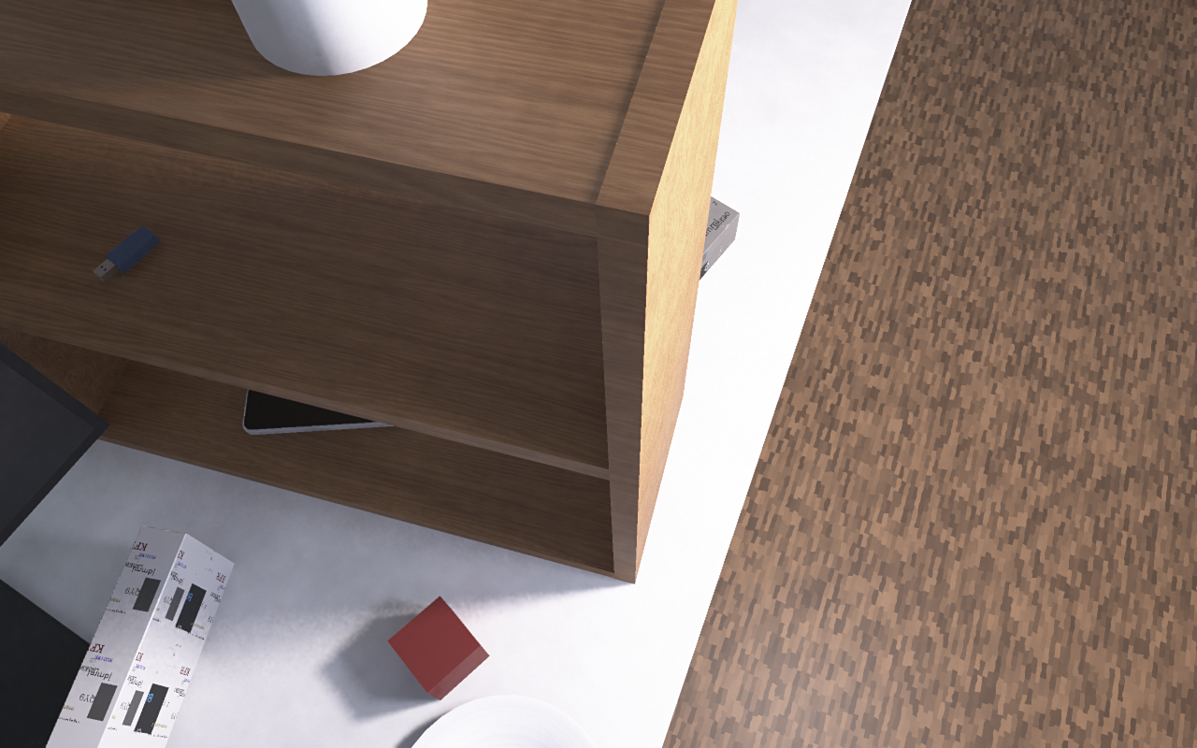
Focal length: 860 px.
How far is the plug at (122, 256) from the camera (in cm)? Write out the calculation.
Real size: about 4.2 cm
Opposite edges: (99, 277), (152, 232)
Size in pixels = sqrt((152 - 99)^2 + (277 - 232)^2) = 70 px
Distance from the camera = focal length * real size / size in pixels = 860 * 4.2 / 70 = 51.6 cm
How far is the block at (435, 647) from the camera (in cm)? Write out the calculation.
Real size: about 6.0 cm
Opposite edges: (412, 620), (463, 679)
Size in pixels = sqrt((463 - 412)^2 + (679 - 620)^2) = 78 px
Distance from the camera = focal length * real size / size in pixels = 860 * 6.0 / 78 = 66.2 cm
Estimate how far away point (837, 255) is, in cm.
181.0
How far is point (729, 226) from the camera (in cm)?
82.1
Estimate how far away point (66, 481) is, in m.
0.77
